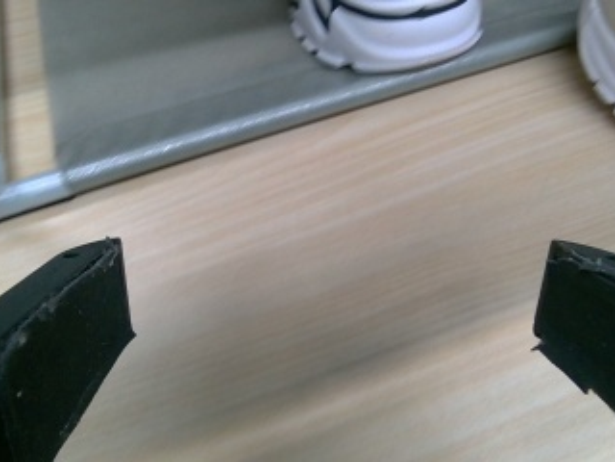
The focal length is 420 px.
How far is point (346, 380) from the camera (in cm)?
13.0
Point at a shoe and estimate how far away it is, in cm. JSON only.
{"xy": [373, 35], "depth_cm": 17.3}
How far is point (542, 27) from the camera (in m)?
0.199
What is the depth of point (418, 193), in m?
0.164
